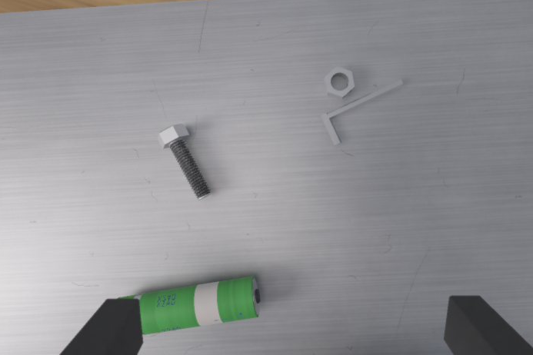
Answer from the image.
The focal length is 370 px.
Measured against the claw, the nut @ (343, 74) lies right.
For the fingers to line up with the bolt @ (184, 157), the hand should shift 0.048 m to the left.
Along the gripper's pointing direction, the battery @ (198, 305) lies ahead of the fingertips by 0.053 m.
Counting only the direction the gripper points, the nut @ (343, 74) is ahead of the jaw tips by 0.089 m.
